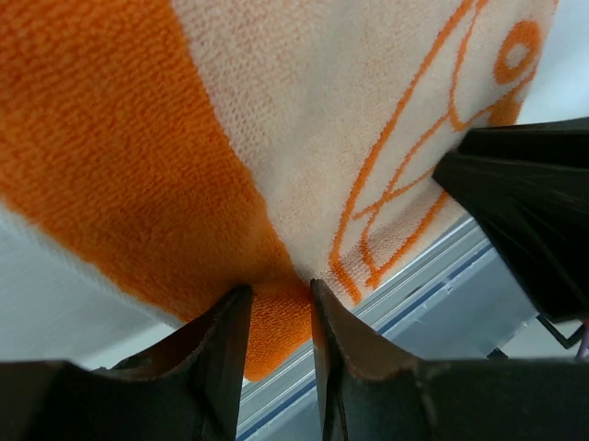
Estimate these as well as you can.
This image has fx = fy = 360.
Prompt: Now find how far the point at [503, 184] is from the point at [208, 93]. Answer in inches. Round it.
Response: Around 4 in.

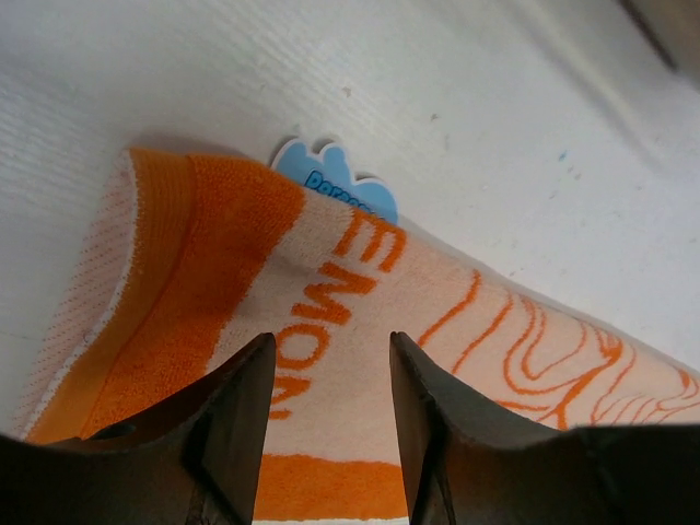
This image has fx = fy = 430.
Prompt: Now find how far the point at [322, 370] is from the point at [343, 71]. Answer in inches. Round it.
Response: Around 5 in.

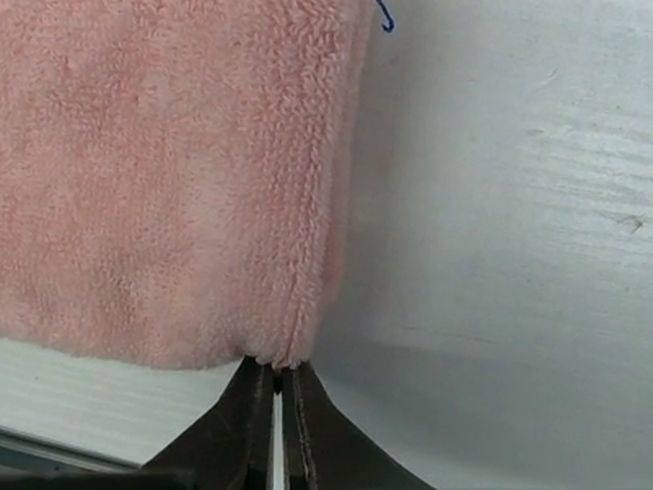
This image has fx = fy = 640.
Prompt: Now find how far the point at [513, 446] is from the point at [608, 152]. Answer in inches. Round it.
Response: Around 3 in.

